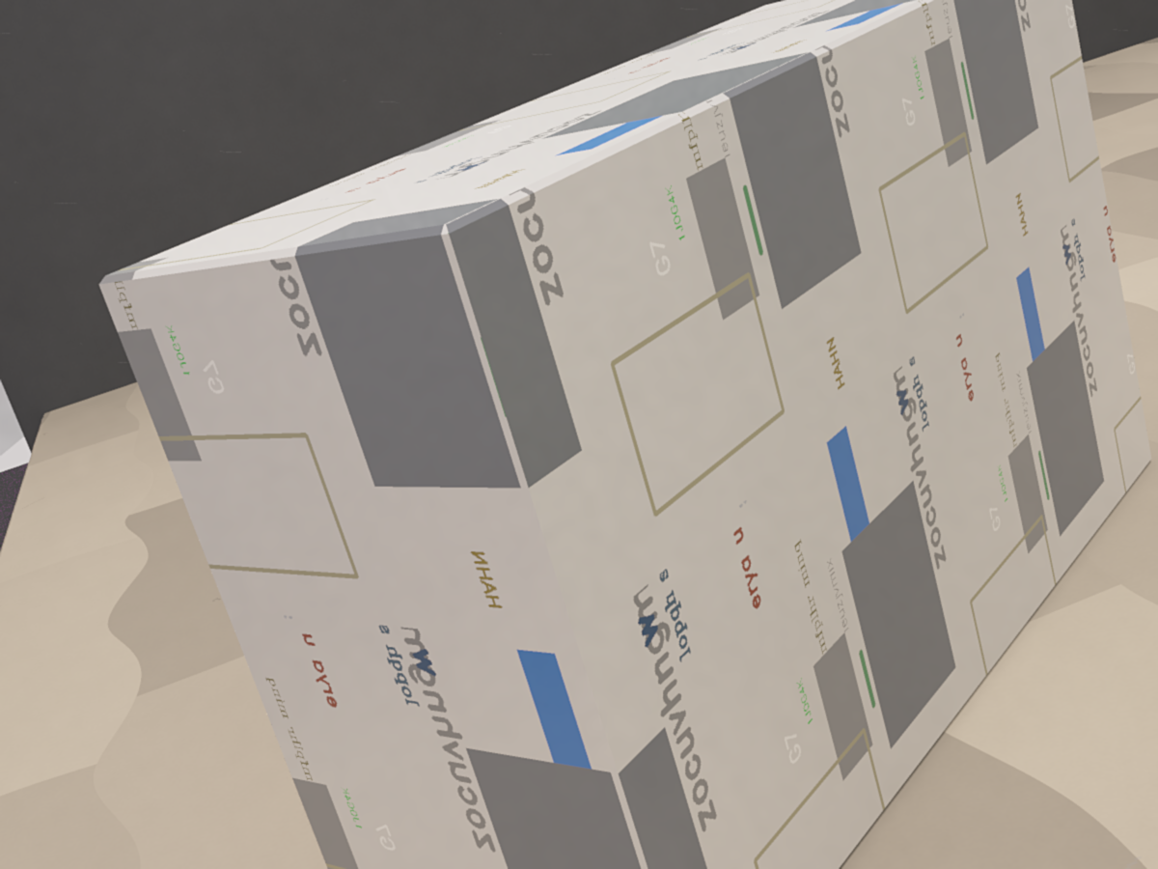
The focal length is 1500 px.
**Question:** For this image, determine the depth of the spot at pixel column 632, row 62. [centimeters]
**Answer:** 26.7

**Question:** what depth is the spot at pixel column 852, row 210 at
[centimeters]
**Answer:** 20.9

**Question:** What's the difference between how far the spot at pixel column 289, row 174 is and how far the spot at pixel column 1109, row 251 is from the camera (centimeters)?
**Answer:** 38.6

**Question:** How far away does the spot at pixel column 1072, row 198 sit from the point where this was shot (centimeters)?
**Answer:** 26.9

**Question:** Range to the spot at pixel column 584, row 173 (centimeters)?
**Answer:** 16.5

